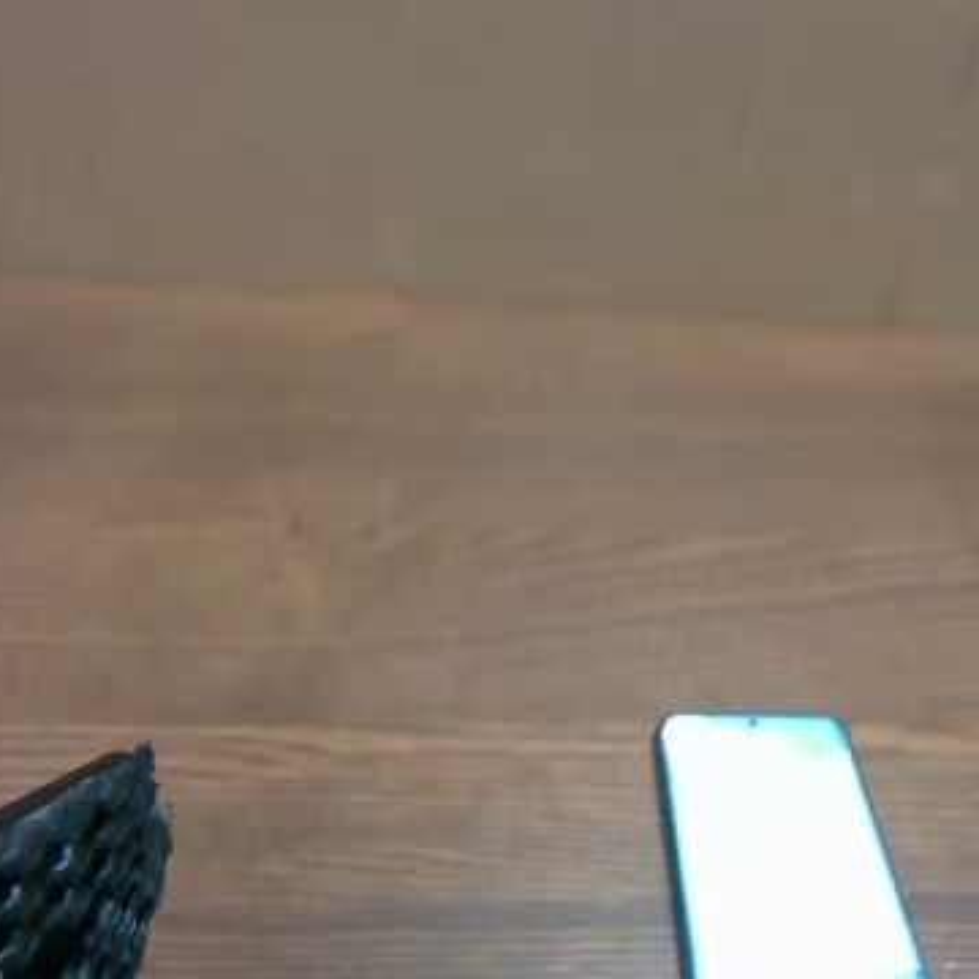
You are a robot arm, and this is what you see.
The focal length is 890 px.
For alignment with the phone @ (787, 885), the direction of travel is right.
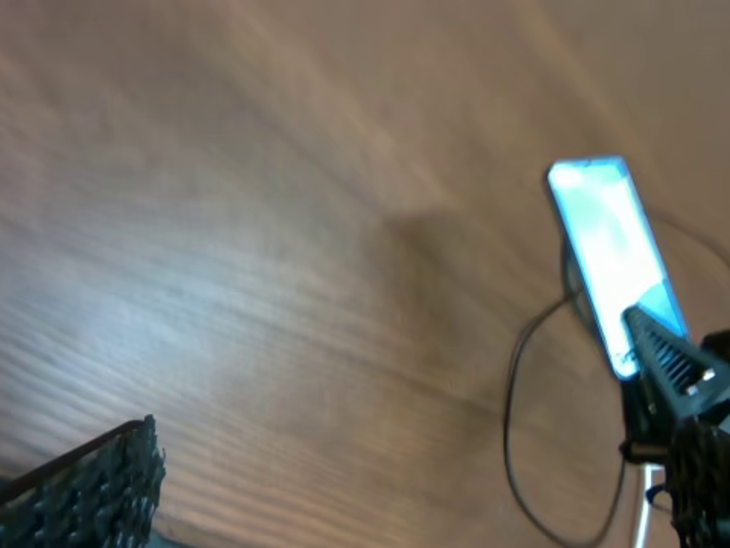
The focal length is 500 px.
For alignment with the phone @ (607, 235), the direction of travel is right.
